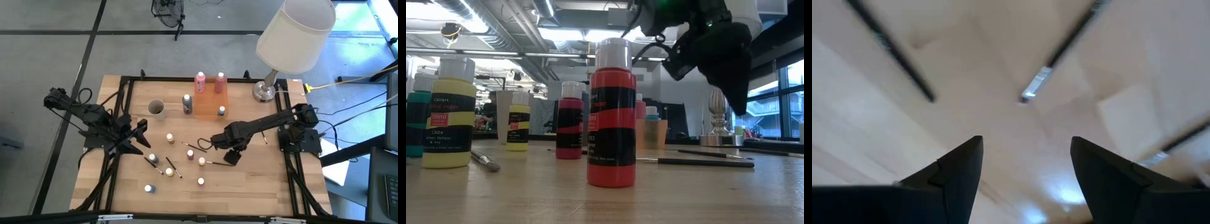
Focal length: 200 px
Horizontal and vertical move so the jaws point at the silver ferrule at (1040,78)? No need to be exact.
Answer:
0.01 m to the right / 0.02 m up
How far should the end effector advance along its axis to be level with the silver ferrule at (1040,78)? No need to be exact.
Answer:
0.06 m
